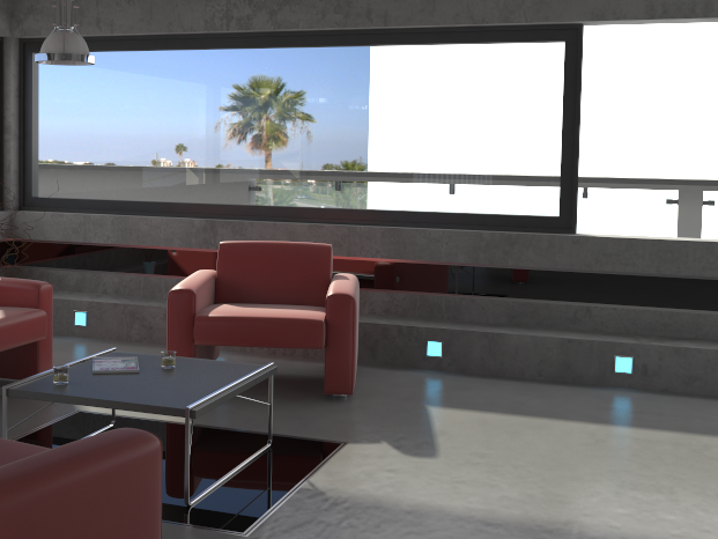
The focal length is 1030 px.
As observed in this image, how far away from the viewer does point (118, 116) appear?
27.8ft

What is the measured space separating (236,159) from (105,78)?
1.38 meters

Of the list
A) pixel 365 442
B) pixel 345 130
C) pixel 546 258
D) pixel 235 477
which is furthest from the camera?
pixel 345 130

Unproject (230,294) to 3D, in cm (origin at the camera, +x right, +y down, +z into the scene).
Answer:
(-89, 17, 704)

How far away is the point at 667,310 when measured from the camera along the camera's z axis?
7.27 metres

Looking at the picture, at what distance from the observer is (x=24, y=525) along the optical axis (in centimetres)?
260

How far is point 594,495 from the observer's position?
4801 mm

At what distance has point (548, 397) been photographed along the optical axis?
6.67m

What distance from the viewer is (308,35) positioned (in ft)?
25.8

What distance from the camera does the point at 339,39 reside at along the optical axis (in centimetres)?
783

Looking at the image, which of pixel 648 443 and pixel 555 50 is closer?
pixel 648 443

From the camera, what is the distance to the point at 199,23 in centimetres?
800

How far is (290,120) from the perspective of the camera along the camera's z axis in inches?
318

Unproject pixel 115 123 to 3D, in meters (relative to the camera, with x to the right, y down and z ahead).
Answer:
(-2.06, -1.24, 8.50)

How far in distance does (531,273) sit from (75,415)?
341 centimetres

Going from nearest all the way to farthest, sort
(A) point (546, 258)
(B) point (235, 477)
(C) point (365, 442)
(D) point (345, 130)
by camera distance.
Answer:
1. (B) point (235, 477)
2. (C) point (365, 442)
3. (A) point (546, 258)
4. (D) point (345, 130)

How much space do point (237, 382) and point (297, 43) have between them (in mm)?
3838

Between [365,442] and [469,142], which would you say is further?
[469,142]

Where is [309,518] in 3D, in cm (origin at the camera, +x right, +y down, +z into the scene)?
(-21, 104, 434)

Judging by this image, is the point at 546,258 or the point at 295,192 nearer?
the point at 546,258

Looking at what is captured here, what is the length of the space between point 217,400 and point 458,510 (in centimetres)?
115

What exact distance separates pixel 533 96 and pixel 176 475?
411cm

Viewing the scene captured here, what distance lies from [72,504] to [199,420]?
3.05 meters
